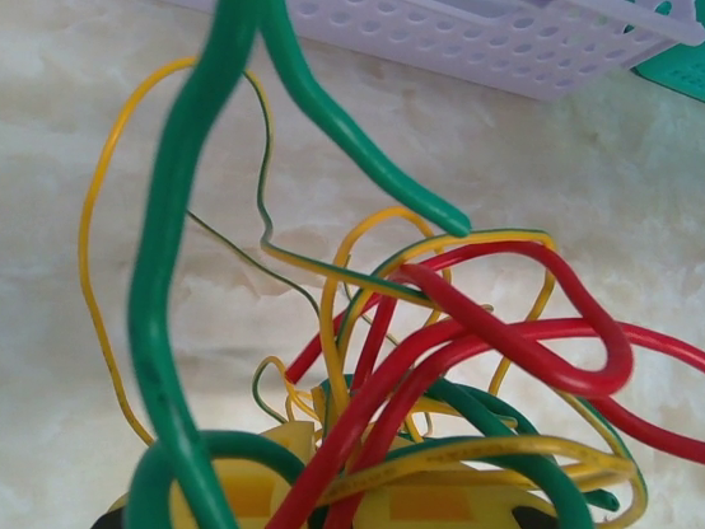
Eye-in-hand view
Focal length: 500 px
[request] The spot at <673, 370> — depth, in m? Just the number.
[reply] 0.303
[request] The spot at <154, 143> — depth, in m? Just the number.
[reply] 0.191
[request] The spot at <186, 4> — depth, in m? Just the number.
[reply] 0.204
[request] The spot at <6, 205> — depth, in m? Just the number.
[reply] 0.164
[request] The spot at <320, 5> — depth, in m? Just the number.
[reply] 0.206
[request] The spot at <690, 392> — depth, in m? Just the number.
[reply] 0.306
